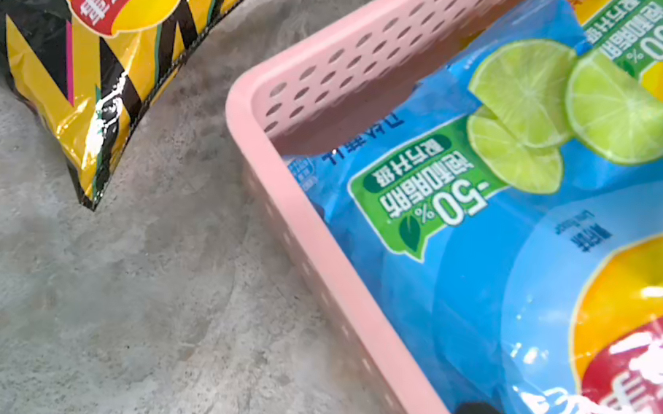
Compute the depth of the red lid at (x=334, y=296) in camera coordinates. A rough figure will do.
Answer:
Not visible
